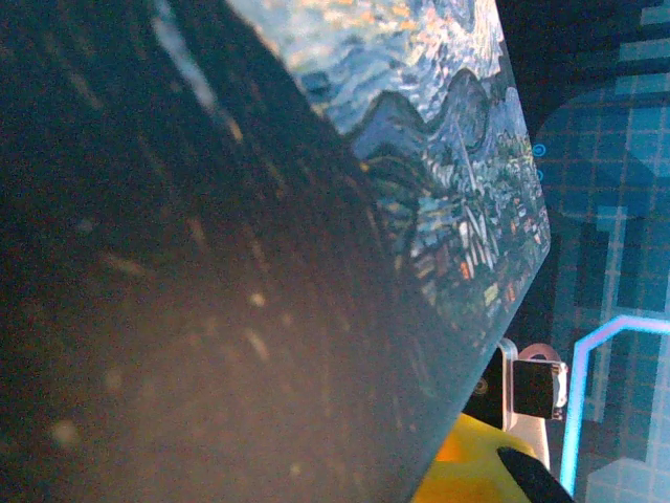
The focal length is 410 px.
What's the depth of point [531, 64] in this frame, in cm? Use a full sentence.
In camera coordinates, point [531, 64] has a depth of 58.1 centimeters.
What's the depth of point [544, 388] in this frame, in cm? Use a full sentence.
In camera coordinates, point [544, 388] has a depth of 17.3 centimeters.
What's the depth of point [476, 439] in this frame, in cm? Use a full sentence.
In camera coordinates, point [476, 439] has a depth of 6.4 centimeters.
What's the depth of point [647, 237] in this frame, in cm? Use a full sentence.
In camera coordinates, point [647, 237] has a depth of 52.9 centimeters.
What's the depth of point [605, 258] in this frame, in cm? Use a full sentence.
In camera coordinates, point [605, 258] has a depth of 54.9 centimeters.
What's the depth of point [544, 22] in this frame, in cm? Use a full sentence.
In camera coordinates, point [544, 22] has a depth of 57.3 centimeters.
